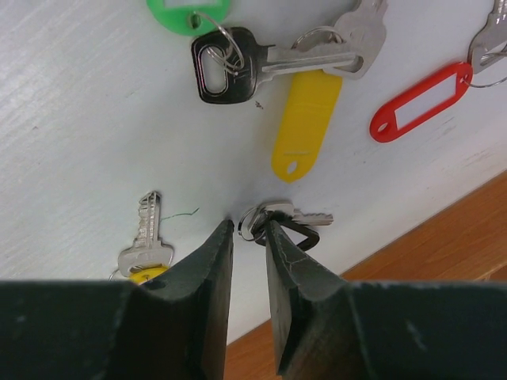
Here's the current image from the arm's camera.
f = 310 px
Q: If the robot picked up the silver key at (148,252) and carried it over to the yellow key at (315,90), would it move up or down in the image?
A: Up
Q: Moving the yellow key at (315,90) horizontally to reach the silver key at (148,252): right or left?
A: Left
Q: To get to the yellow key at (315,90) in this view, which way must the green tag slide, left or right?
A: Right
